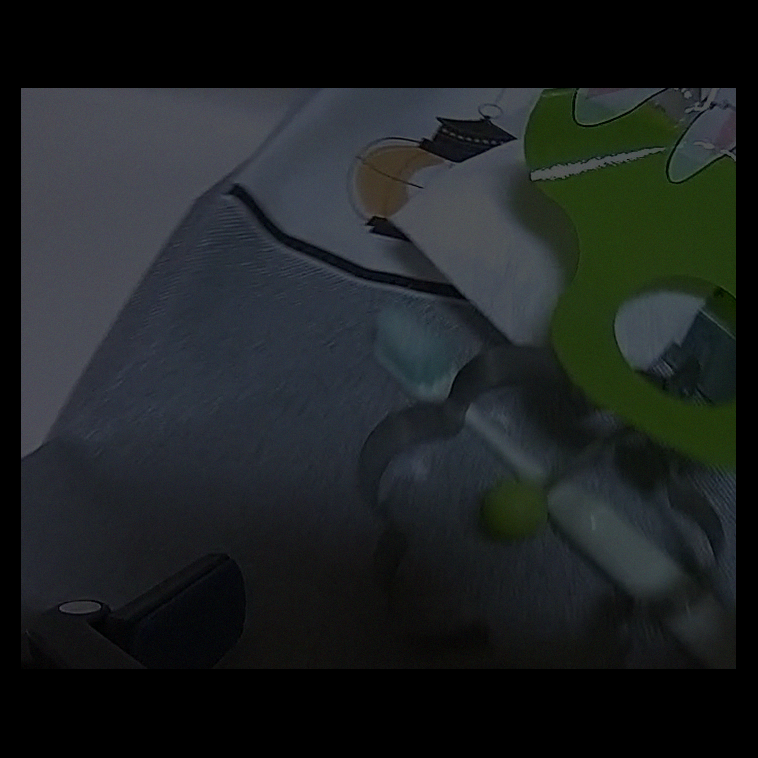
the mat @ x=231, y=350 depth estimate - 9 in
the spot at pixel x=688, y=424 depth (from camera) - 6 in
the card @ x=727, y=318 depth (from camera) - 7 in
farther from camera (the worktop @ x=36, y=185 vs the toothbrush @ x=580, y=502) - the worktop
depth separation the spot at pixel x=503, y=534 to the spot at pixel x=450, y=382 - 1 in
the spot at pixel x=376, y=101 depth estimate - 10 in
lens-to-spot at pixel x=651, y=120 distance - 7 in
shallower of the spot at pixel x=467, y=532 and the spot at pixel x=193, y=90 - the spot at pixel x=467, y=532
